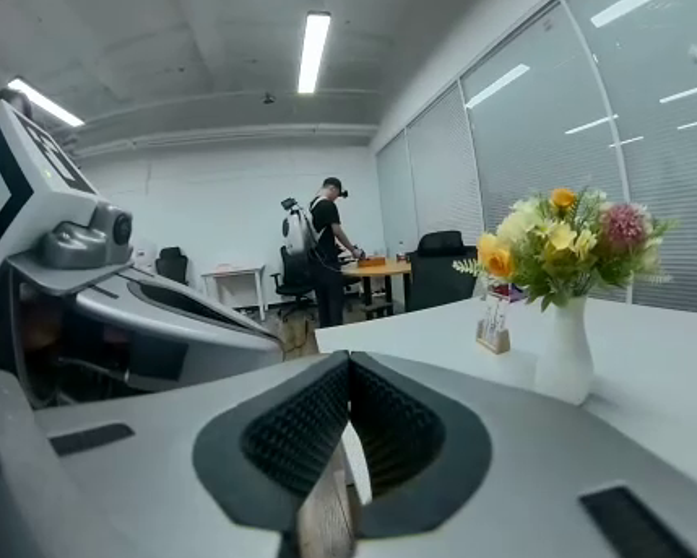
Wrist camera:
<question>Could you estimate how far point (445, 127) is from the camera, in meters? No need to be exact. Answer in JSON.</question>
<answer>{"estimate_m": 1.98}</answer>
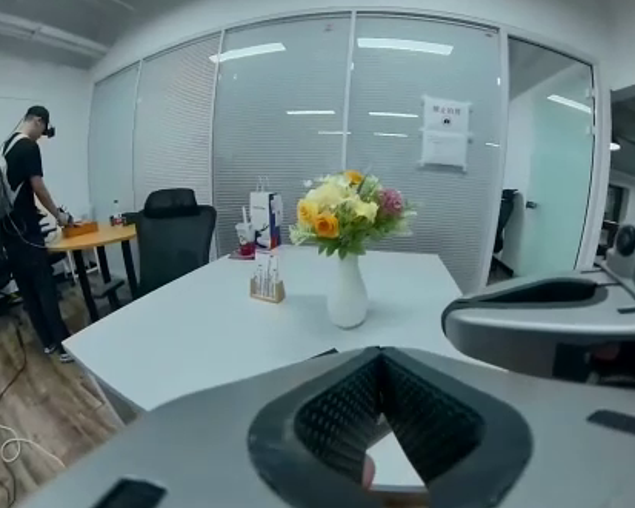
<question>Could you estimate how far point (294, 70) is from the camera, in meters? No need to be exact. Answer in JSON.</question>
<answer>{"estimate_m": 1.41}</answer>
